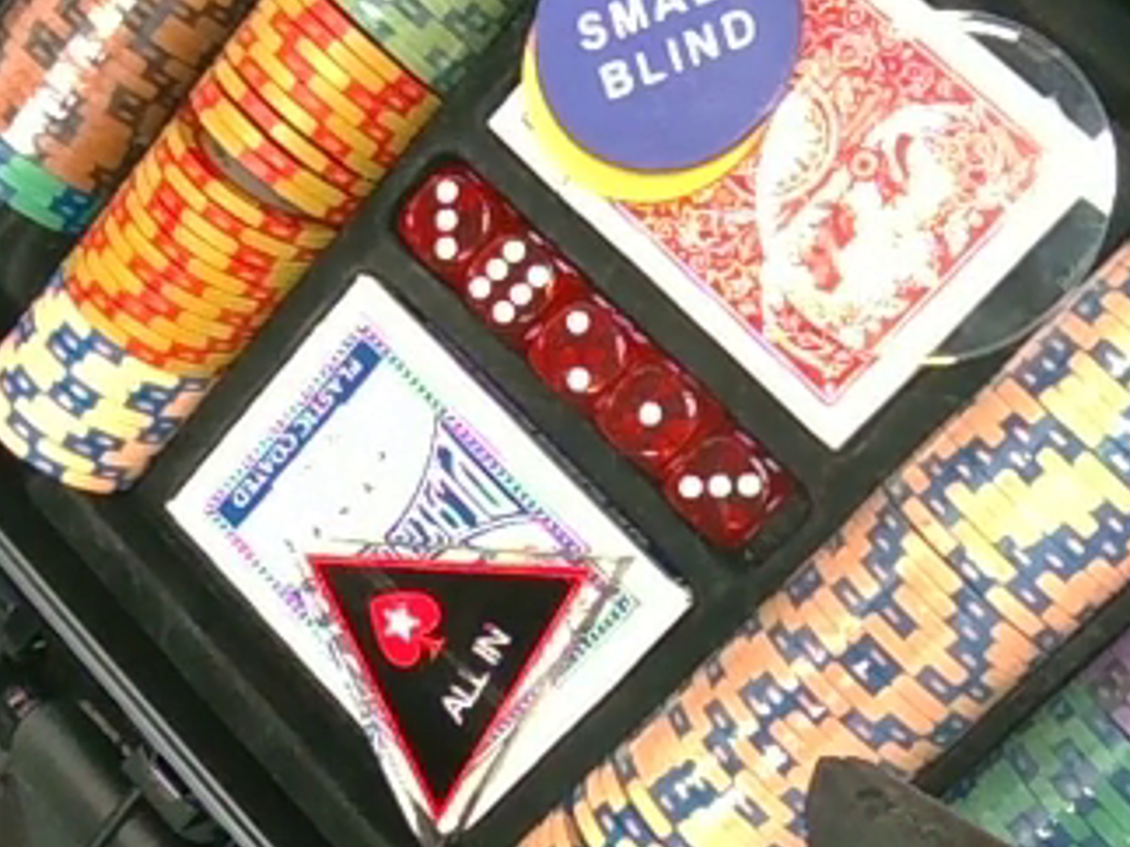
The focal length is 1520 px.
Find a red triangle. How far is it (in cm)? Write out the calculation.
Position in the image: (449, 659)
Edges: (439, 817), (449, 562)
Size in the image = sqrt((449 - 439)^2 + (817 - 562)^2) = 255 px
Actual size: about 4.9 cm
Distance from the camera = focal length * actual size / size in the image = 1520 * 4.9 / 255 = 29.2 cm
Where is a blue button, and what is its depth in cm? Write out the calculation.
Position in the image: (673, 26)
Edges: (540, 33), (802, 33)
Size in the image = 802 - 540 = 262 px
Actual size: about 4.6 cm
Distance from the camera = focal length * actual size / size in the image = 1520 * 4.6 / 262 = 26.7 cm
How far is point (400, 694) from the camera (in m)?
0.293
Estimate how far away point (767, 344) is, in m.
0.270
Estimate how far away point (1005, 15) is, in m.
0.245
